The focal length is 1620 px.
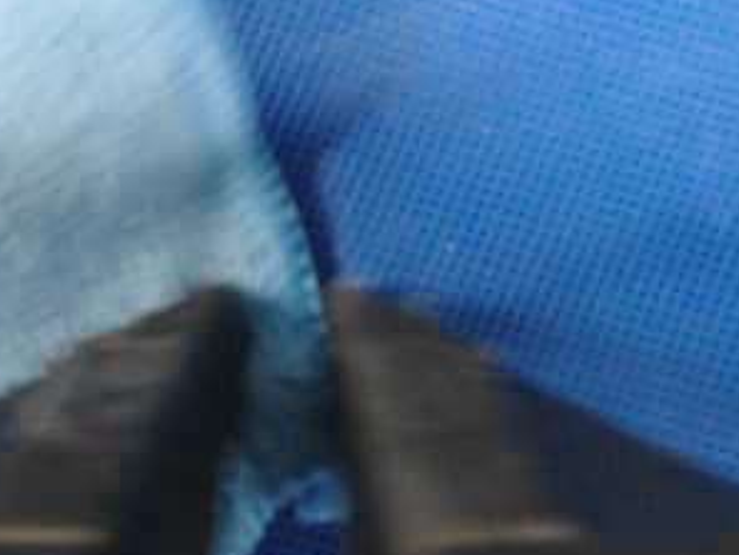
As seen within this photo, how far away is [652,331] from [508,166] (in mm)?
21

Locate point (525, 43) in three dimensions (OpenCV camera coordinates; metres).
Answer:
(0.015, -0.023, 0.158)

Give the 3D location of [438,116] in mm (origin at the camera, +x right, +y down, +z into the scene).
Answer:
(7, -16, 157)

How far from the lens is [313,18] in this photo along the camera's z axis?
157 millimetres

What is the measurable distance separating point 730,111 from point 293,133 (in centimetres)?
4.4

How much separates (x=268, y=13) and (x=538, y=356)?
4.5 centimetres

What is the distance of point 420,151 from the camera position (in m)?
0.16

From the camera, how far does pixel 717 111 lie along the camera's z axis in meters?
0.16

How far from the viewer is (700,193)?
0.16 m

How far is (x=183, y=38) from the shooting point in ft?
0.56

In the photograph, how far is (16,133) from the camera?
168 mm

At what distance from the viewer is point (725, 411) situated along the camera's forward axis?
0.15 m

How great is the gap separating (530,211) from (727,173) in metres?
0.02

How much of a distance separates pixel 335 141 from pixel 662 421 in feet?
0.14

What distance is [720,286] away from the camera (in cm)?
15.6

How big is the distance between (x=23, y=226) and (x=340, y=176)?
34mm

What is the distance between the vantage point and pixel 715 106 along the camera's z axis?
15.8cm

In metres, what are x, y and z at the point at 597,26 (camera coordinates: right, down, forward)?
(0.022, -0.024, 0.158)
